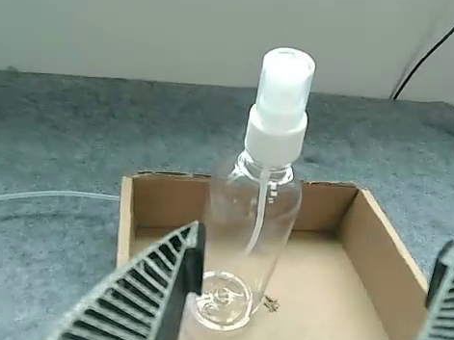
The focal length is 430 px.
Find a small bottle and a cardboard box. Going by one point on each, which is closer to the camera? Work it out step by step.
Small bottle: at (253, 202), depth: about 18.1 cm
Cardboard box: at (347, 285), depth: about 26.7 cm
Depths: 18.1 < 26.7
Closer: small bottle
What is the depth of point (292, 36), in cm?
44.8
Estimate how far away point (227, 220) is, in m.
0.19
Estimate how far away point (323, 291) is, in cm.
26.0
